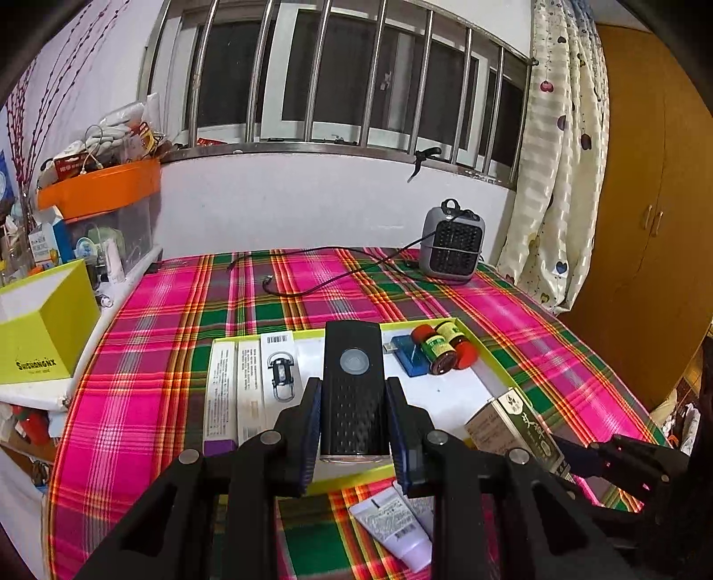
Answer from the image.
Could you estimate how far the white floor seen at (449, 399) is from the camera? roughly 255mm
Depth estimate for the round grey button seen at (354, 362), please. roughly 120mm
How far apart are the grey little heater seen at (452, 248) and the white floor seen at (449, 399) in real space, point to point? roughly 300mm
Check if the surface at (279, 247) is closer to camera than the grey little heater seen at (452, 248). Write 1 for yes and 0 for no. 0
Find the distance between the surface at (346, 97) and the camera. roughly 555mm
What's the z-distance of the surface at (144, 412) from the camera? roughly 190mm
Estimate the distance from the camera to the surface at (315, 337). roughly 275mm
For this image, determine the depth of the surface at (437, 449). roughly 72mm
